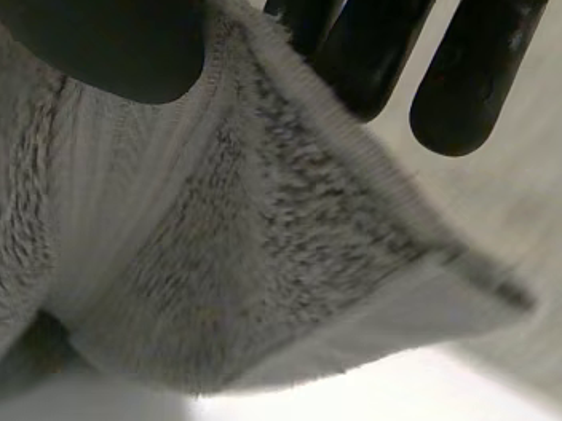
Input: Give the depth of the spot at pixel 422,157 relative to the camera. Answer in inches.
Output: 25.1in
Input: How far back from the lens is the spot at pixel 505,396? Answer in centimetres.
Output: 59.8cm
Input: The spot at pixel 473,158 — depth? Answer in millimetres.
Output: 625mm
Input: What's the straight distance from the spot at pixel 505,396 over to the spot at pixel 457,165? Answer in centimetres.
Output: 21.8cm
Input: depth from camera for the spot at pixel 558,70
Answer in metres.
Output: 0.589m
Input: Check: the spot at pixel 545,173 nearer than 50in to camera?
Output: Yes
